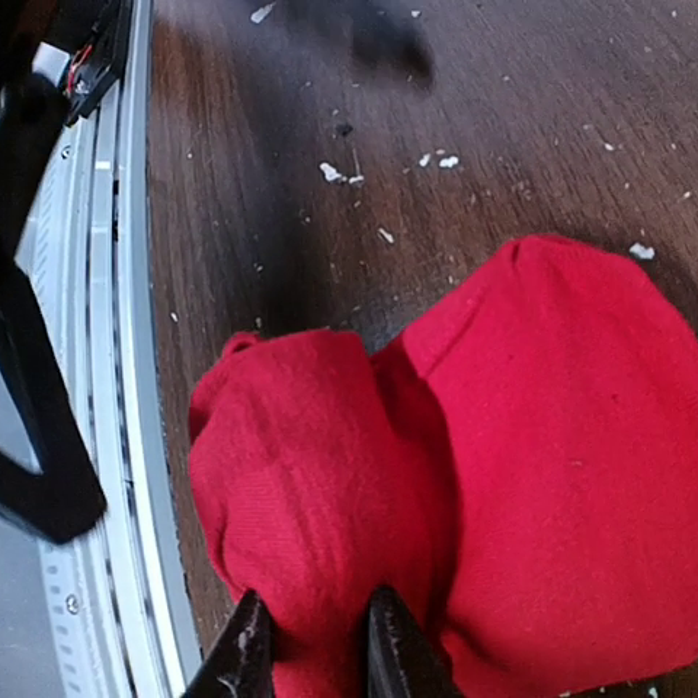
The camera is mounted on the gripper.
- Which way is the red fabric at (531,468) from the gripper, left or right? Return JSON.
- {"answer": "right"}
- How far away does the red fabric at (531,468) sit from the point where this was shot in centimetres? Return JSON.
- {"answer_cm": 7.6}
